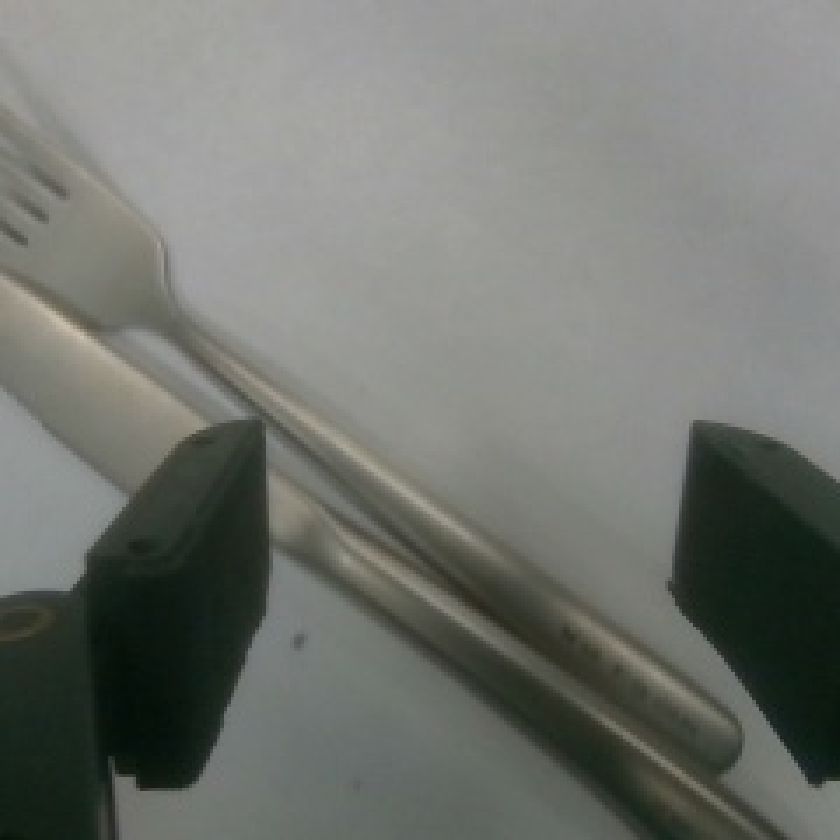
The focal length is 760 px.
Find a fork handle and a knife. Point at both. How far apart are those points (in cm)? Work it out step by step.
Fork handle: pixel (561, 628), depth ≈ 13.8 cm
Knife: pixel (110, 411), depth ≈ 14.3 cm
Offset across the image ≈ 9.3 cm
Depth offset = 14.3 − 13.8 = 0.5 cm
Straight-line distance = √(offset across the image² + depth offset²) = √(9.3² + 0.5²) = 9.3 cm
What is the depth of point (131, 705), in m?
0.068
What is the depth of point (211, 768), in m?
0.137
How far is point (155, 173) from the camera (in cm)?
14.6
